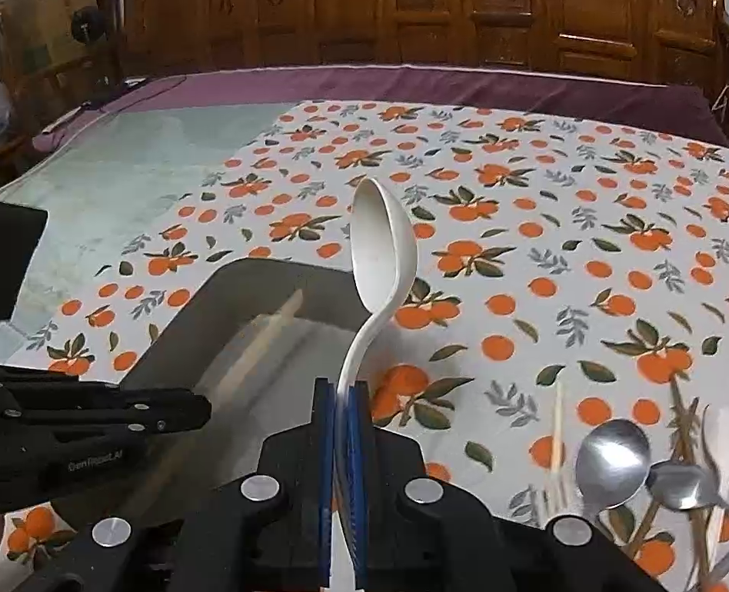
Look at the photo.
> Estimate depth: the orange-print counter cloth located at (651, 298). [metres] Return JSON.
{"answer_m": 0.310}
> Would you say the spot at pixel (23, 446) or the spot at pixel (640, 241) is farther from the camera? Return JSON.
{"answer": "spot at pixel (640, 241)"}
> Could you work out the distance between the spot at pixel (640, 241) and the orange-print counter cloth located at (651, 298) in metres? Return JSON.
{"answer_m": 0.072}
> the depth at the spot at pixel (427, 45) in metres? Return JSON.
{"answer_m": 1.160}
